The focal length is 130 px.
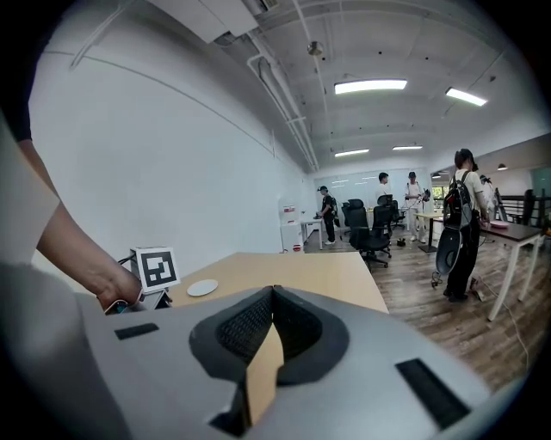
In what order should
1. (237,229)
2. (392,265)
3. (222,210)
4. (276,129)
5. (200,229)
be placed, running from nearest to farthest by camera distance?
1. (200,229)
2. (222,210)
3. (237,229)
4. (392,265)
5. (276,129)

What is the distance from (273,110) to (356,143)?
342.9 cm

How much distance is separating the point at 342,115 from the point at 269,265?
4.259m

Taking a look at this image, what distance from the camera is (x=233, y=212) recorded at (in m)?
1.176

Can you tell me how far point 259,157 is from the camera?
1.686 m

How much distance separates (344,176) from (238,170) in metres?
4.268

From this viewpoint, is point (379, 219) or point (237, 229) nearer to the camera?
point (237, 229)

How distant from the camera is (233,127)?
1195 millimetres

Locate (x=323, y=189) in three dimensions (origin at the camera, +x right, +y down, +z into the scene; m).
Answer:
(1.263, -0.845, 3.281)

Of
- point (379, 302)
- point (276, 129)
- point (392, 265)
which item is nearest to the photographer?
point (379, 302)

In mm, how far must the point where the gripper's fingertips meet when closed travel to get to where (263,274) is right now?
600

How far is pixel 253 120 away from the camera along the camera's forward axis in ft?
5.184

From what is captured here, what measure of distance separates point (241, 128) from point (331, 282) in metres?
1.717

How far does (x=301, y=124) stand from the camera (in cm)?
205.5

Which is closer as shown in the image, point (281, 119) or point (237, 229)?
point (237, 229)

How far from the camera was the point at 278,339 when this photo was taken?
0.265m

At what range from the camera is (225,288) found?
54.5cm

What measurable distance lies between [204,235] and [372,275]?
2142mm

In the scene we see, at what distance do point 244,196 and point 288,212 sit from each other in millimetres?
937

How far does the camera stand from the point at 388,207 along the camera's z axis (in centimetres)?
175.4

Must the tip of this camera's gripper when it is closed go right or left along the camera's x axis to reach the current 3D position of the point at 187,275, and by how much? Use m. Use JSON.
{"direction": "left", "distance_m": 0.557}

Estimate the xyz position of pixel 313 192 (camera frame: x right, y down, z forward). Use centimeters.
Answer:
(142.1, -105.7, 467.3)

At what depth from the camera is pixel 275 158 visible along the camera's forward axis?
2.167m

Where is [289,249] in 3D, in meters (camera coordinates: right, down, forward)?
(0.227, 0.459, 2.058)

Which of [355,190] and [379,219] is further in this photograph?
[355,190]

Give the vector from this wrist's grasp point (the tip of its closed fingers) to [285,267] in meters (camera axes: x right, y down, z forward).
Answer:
(0.063, 0.211, 0.606)

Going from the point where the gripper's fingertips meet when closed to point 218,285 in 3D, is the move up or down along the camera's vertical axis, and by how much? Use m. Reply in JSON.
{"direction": "down", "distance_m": 0.263}
